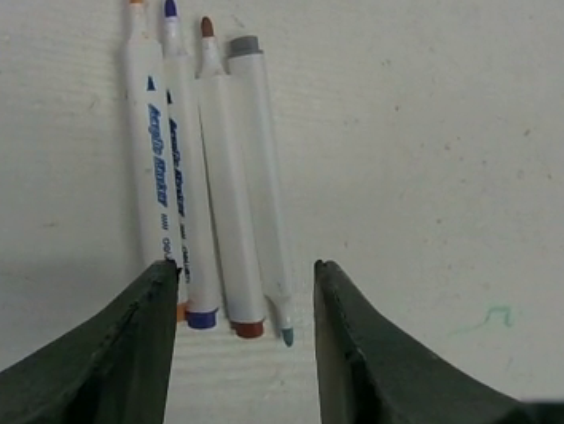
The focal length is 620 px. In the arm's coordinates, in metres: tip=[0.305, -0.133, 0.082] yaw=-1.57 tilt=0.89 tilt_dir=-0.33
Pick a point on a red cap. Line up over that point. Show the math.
Red cap: pixel (244, 329)
Spot straight below the gripper: (189, 238)
Gap right in the picture: about 0.020 m
Gap up in the picture: about -0.033 m
Picture right, in the arm's axes = (cos(yaw), sin(yaw)) = (cos(-1.57), sin(-1.57)) = (0.001, -1.000)
Picture up, in the arm's axes = (-sin(yaw), cos(yaw)) = (1.000, 0.001)
Move = gap right * picture right + gap up * picture up = 0.020 * (0.001, -1.000) + (-0.033) * (1.000, 0.001) = (-0.033, -0.020) m
Target = tip + move = (0.305, -0.133) + (-0.033, -0.020) = (0.272, -0.153) m
Distance to move = sqrt((-0.033)^2 + (-0.020)^2) = 0.039 m
Already lined up (within 0.02 m)? 0.039 >= 0.02, so no
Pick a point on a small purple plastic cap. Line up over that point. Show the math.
Small purple plastic cap: pixel (199, 321)
Spot straight below the gripper: (189, 238)
Gap right in the picture: about 0.004 m
Gap up in the picture: about -0.028 m
Picture right, in the arm's axes = (cos(yaw), sin(yaw)) = (cos(-1.57), sin(-1.57)) = (0.001, -1.000)
Picture up, in the arm's axes = (-sin(yaw), cos(yaw)) = (1.000, 0.001)
Move = gap right * picture right + gap up * picture up = 0.004 * (0.001, -1.000) + (-0.028) * (1.000, 0.001) = (-0.028, -0.004) m
Target = tip + move = (0.305, -0.133) + (-0.028, -0.004) = (0.277, -0.137) m
Distance to move = sqrt((-0.028)^2 + (-0.004)^2) = 0.028 m
Already lined up (within 0.02 m)? 0.028 >= 0.02, so no
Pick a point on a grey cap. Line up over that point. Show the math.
Grey cap: pixel (241, 47)
Spot straight below the gripper: (189, 238)
Gap right in the picture: about 0.018 m
Gap up in the picture: about 0.065 m
Picture right, in the arm's axes = (cos(yaw), sin(yaw)) = (cos(-1.57), sin(-1.57)) = (0.001, -1.000)
Picture up, in the arm's axes = (-sin(yaw), cos(yaw)) = (1.000, 0.001)
Move = gap right * picture right + gap up * picture up = 0.018 * (0.001, -1.000) + 0.065 * (1.000, 0.001) = (0.065, -0.018) m
Target = tip + move = (0.305, -0.133) + (0.065, -0.018) = (0.370, -0.151) m
Distance to move = sqrt(0.065^2 + (-0.018)^2) = 0.067 m
Already lined up (within 0.02 m)? 0.067 >= 0.02, so no
